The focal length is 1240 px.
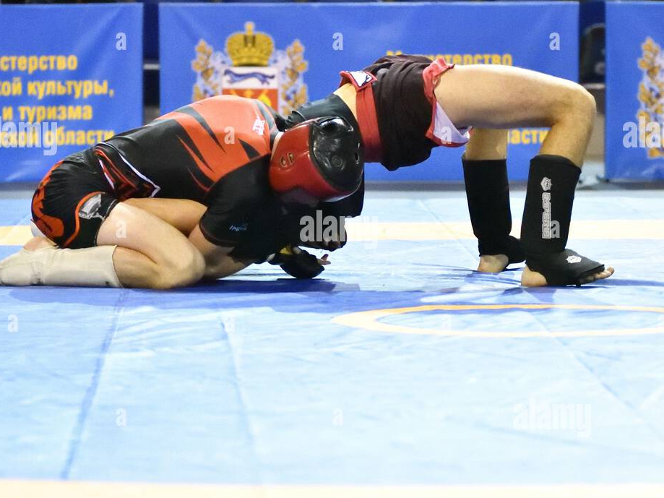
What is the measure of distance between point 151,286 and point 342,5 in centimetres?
443

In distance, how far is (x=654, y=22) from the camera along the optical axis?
837 cm

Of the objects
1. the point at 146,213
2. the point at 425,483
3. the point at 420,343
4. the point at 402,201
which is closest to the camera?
the point at 425,483

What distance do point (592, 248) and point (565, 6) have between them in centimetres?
328

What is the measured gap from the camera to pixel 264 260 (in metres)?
4.44

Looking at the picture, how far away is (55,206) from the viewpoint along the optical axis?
4.33 metres

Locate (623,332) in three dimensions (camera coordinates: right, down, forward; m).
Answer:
(0.81, 0.23, 3.44)

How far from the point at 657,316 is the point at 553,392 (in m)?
1.10

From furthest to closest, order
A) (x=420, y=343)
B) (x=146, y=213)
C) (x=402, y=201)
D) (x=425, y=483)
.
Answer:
(x=402, y=201) > (x=146, y=213) > (x=420, y=343) > (x=425, y=483)

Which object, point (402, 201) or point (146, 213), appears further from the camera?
point (402, 201)

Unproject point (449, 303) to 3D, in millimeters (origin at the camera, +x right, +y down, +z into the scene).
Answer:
(383, 179, 4027)

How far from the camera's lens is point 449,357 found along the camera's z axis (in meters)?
3.13

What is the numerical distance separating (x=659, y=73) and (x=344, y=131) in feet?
15.8

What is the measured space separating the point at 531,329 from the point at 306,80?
504 cm

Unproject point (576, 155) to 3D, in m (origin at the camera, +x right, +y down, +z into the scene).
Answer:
(0.86, -0.33, 4.33)

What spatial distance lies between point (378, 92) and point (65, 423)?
85.4 inches

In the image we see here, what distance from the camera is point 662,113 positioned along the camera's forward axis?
328 inches

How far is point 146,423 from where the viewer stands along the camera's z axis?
252 cm

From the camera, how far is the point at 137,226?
423cm

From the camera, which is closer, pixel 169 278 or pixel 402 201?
pixel 169 278

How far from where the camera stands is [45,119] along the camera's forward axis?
828cm

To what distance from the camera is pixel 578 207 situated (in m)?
7.18
